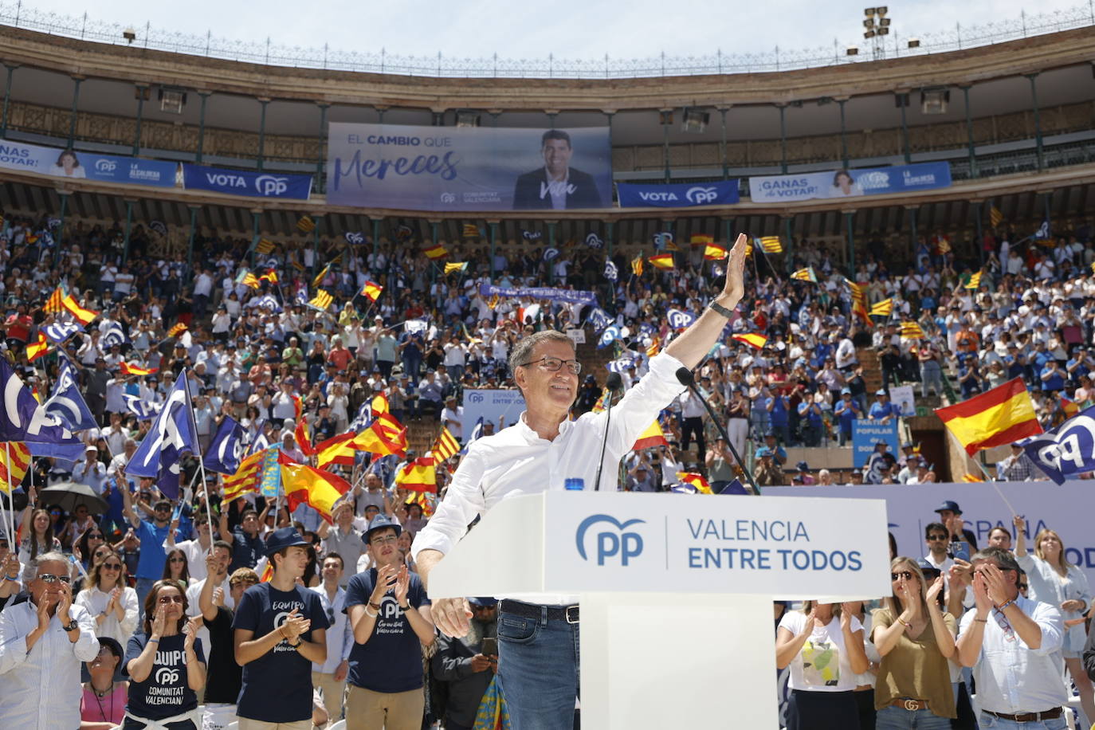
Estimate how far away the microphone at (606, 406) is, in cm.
346.9
